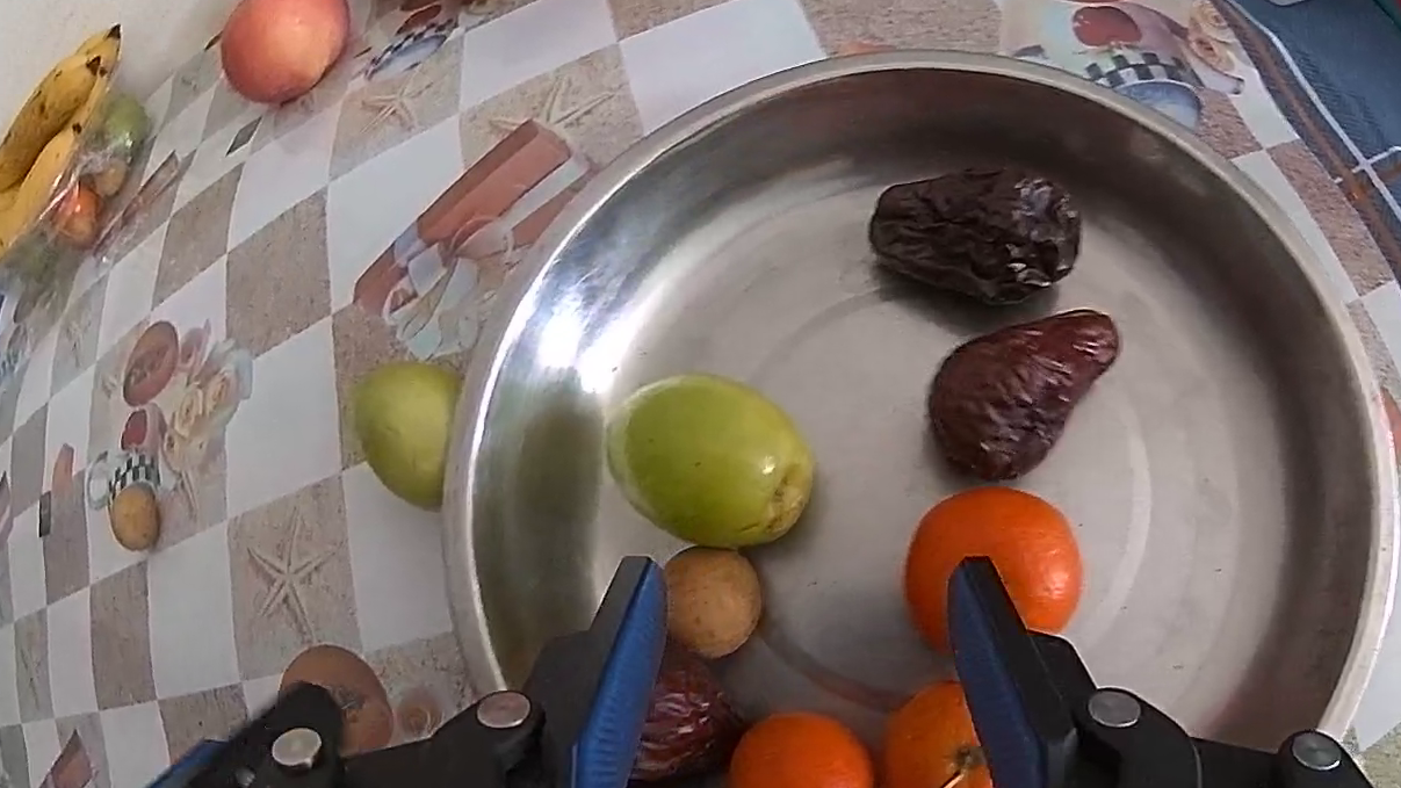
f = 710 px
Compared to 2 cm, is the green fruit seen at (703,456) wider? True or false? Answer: true
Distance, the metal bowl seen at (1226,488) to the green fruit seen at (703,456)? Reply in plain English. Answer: The segment joining the metal bowl seen at (1226,488) and the green fruit seen at (703,456) has a length of 13.3 cm.
